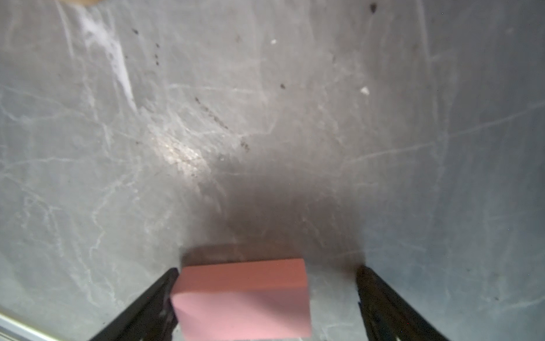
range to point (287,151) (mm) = 79
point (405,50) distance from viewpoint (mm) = 66
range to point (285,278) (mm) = 85
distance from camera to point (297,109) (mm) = 73
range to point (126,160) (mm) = 82
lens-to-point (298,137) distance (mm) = 77
